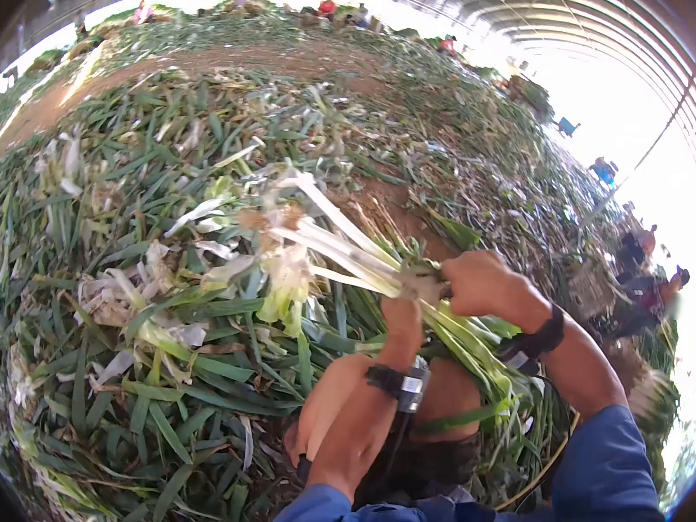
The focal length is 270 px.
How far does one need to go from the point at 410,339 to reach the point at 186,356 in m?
0.524

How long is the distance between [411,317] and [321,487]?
291 mm

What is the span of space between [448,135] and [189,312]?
251.0cm

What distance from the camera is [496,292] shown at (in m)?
0.291

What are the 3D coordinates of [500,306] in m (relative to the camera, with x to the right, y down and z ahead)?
(0.187, 0.055, 0.286)

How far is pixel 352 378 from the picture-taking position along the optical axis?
0.402 metres

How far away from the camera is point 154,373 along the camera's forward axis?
485 millimetres

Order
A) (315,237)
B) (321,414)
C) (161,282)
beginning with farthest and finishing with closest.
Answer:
(161,282)
(315,237)
(321,414)

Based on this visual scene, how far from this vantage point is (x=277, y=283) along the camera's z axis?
596 millimetres

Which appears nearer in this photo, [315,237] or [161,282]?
[315,237]

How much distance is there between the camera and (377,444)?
0.333 meters

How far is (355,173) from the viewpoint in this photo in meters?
1.441

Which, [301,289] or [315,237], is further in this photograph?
[301,289]

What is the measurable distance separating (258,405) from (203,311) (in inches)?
12.62

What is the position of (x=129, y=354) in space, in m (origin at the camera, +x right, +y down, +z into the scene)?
(-0.553, 0.235, 0.477)

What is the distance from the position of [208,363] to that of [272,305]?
231mm

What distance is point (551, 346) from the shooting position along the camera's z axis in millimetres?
247

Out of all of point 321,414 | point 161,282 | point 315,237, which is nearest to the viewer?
point 321,414

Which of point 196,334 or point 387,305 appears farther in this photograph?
point 196,334

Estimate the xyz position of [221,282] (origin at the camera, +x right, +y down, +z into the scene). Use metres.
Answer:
(-0.285, 0.047, 0.556)

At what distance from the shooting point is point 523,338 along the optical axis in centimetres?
27.0

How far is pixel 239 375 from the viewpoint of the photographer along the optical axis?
24.59 inches

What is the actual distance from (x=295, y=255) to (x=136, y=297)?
44.2cm
